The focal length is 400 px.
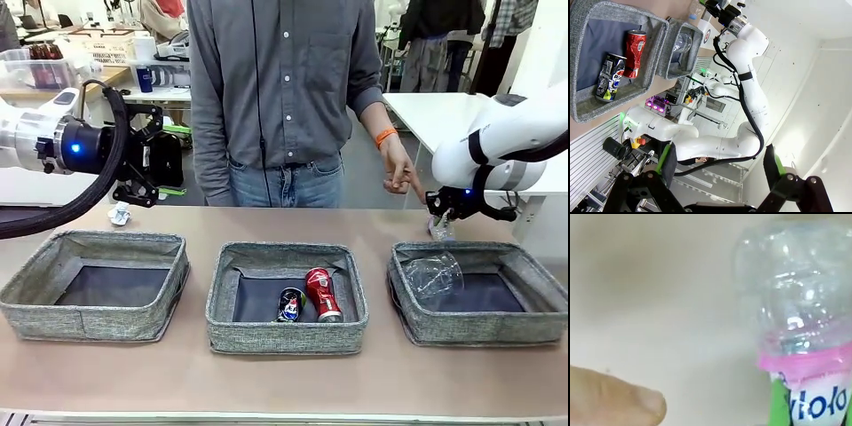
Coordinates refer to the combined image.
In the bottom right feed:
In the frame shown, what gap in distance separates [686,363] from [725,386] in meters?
0.022

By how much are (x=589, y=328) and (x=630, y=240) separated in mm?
54

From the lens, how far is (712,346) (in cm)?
19.2

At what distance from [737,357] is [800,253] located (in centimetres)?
7.3

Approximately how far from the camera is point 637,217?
0.635 feet

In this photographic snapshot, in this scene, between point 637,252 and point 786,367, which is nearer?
point 786,367

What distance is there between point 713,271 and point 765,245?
0.170ft

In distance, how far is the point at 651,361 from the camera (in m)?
0.205

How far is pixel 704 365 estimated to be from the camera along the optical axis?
0.195 m

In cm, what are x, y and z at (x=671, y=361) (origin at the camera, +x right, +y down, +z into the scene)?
(-2.0, 2.0, 20.1)

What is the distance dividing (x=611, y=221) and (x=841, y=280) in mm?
125

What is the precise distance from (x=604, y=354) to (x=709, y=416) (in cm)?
6.5

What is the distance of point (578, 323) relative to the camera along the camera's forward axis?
0.216m

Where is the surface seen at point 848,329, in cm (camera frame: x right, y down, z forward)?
(4.4, 0.3, 12.4)

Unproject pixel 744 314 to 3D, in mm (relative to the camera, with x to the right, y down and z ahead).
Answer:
(15, -2, 185)

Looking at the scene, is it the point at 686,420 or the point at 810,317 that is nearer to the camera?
the point at 810,317

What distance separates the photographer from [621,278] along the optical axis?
0.662 feet

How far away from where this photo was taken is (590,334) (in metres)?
0.214

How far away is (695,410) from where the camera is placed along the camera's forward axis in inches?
7.95

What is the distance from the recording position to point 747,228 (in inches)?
6.97
